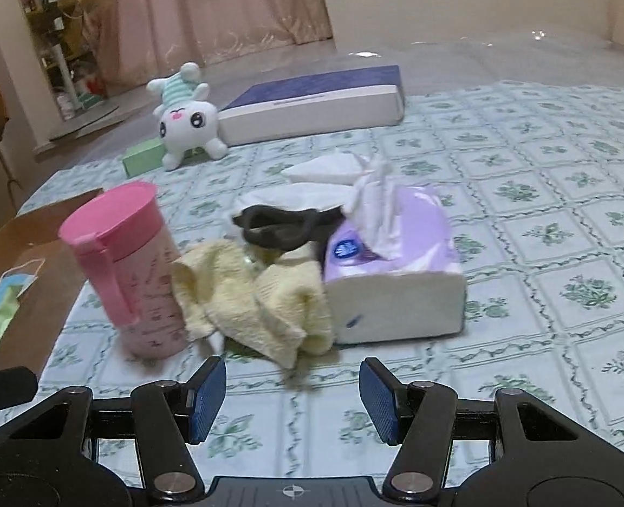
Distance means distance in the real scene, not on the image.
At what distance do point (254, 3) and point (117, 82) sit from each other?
3.199 feet

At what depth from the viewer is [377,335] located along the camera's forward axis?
0.292 meters

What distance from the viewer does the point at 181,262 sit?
0.309 metres

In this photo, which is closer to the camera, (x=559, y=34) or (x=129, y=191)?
(x=129, y=191)

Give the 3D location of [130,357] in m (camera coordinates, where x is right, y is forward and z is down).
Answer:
(-0.170, 0.343, 0.097)

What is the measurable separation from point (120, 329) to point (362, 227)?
22.7 centimetres

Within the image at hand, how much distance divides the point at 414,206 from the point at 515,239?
0.128 m

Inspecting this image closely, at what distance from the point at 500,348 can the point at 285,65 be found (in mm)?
1453

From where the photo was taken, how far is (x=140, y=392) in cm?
9.2

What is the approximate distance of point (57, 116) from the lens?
175.8 centimetres

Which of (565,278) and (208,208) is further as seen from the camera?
(208,208)

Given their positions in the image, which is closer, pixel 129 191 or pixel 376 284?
pixel 376 284

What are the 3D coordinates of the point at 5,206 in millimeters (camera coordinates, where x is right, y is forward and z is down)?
(-1434, 1492, -235)

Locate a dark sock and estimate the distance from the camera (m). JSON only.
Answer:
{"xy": [283, 225], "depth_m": 0.305}

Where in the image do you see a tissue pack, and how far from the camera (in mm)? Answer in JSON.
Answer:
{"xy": [394, 290], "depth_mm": 269}

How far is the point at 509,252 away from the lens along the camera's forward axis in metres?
0.351

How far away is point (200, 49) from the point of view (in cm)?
205.3

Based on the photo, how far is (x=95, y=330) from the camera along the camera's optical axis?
0.384m

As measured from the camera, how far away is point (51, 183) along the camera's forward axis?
0.842 metres
